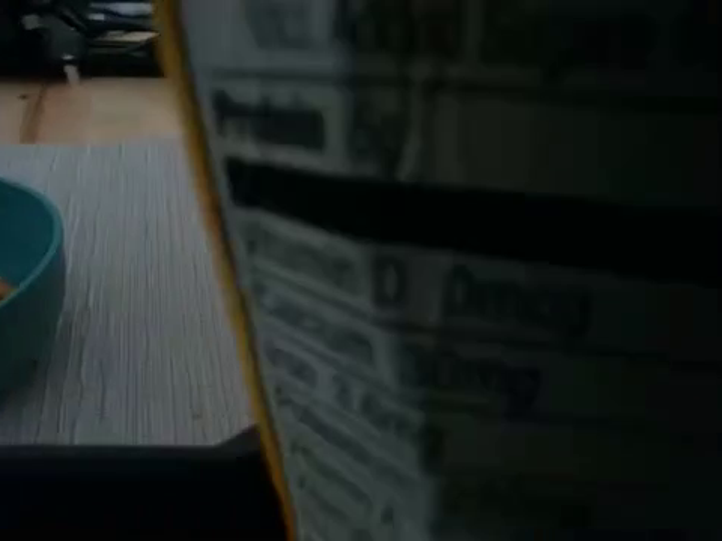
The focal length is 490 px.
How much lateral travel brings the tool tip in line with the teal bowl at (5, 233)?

left 26.6 centimeters

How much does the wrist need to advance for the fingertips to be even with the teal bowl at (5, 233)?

approximately 18.1 centimeters

